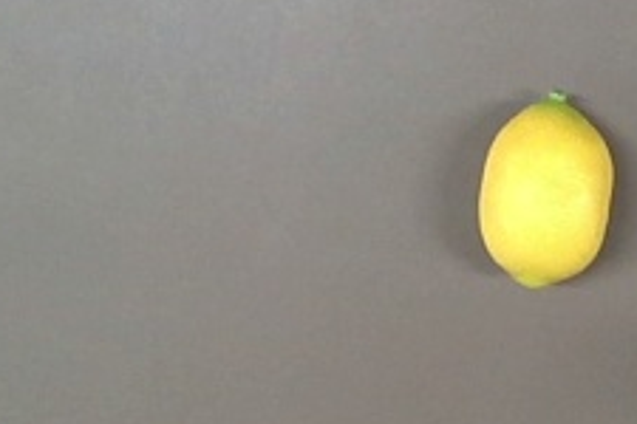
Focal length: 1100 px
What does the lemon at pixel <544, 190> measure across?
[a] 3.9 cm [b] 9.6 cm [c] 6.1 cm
[c]
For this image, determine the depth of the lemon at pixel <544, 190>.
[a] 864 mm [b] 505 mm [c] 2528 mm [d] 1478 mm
[b]
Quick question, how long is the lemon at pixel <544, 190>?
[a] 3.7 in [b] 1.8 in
[a]
